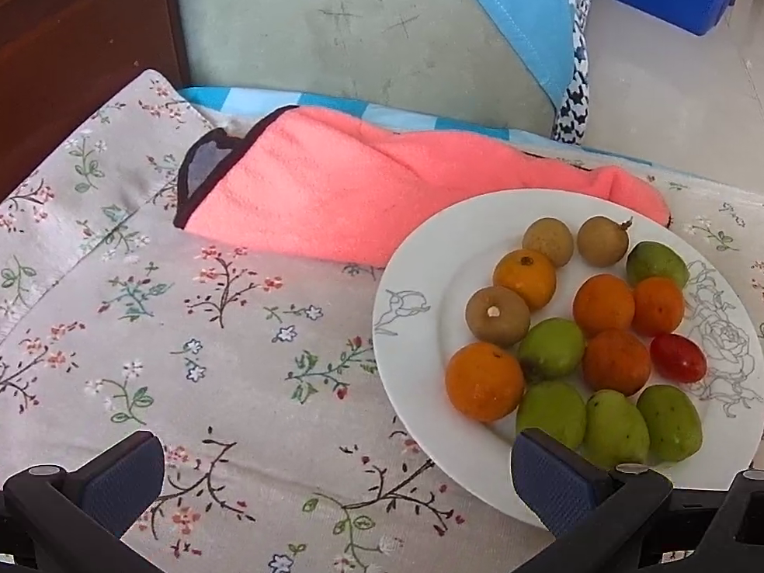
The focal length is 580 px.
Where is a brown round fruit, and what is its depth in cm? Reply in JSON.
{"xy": [495, 312], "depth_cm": 24.8}
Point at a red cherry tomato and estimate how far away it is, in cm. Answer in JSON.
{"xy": [677, 358], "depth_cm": 23.9}
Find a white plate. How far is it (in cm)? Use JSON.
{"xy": [453, 253], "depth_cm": 29.7}
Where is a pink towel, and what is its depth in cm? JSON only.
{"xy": [319, 182], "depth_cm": 32.2}
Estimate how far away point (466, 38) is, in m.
0.38
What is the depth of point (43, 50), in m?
0.31
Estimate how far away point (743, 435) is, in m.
0.22
